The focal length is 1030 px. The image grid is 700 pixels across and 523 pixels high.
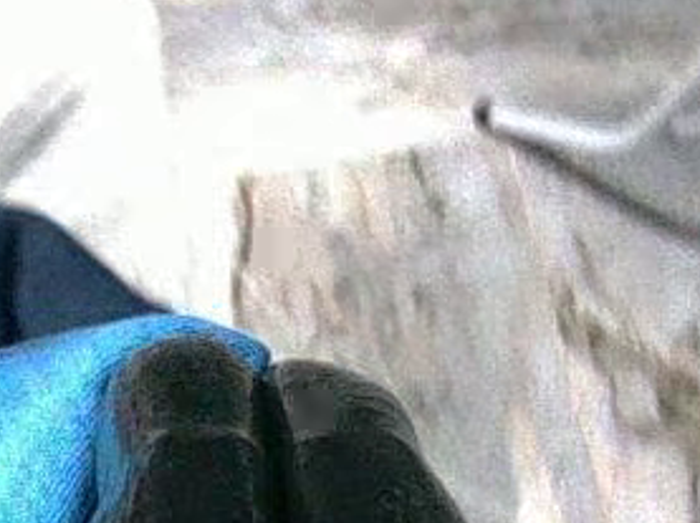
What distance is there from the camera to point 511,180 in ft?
3.725

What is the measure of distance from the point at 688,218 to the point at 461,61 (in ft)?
1.078

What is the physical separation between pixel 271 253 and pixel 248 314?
0.083 m

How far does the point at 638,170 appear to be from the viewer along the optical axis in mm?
1143

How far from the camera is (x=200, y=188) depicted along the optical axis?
3.684 feet

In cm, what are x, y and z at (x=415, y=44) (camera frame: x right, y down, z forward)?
(7.4, -26.1, 128.6)

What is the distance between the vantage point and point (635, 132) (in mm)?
994

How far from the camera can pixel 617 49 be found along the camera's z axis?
4.196 feet

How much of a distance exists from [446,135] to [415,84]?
0.093m

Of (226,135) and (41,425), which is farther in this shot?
(226,135)

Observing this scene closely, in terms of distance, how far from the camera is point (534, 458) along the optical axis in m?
0.910

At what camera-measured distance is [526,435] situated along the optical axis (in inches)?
36.37

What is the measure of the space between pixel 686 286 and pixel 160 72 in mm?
645

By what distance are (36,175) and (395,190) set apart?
403mm

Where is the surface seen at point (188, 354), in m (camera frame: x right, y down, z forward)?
(-0.014, 0.008, 0.087)

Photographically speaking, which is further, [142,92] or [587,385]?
[142,92]

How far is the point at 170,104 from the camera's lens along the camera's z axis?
3.986 ft

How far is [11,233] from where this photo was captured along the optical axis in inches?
11.03

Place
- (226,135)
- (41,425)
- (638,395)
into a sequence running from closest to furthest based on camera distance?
(41,425) → (638,395) → (226,135)

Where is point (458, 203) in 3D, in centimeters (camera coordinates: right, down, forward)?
(10.9, -6.0, 111.3)

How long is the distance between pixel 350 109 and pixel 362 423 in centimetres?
114.3

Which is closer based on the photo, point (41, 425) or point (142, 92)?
point (41, 425)

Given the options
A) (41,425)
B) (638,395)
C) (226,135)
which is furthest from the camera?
(226,135)
